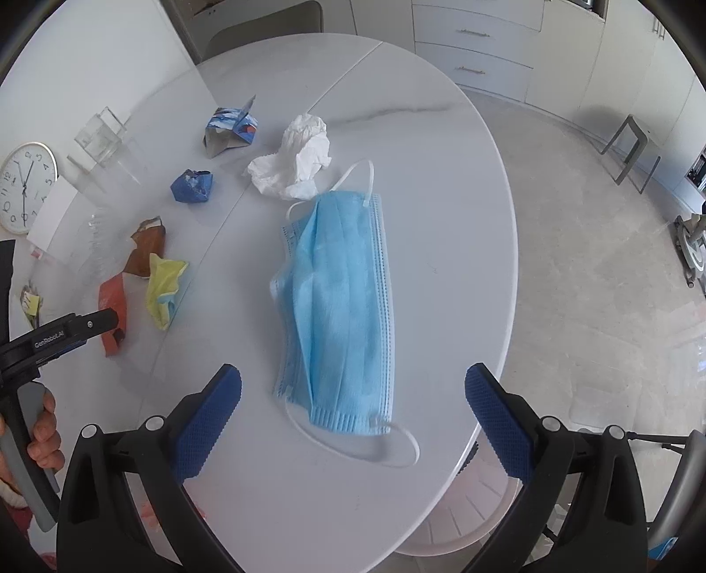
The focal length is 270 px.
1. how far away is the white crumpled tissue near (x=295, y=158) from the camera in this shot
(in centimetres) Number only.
19.5
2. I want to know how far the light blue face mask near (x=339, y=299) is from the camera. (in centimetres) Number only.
13.8
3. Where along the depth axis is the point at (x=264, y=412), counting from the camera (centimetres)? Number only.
15.7
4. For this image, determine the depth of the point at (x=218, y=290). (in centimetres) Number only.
19.5
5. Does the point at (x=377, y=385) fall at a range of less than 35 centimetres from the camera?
yes
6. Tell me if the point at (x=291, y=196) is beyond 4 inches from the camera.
yes
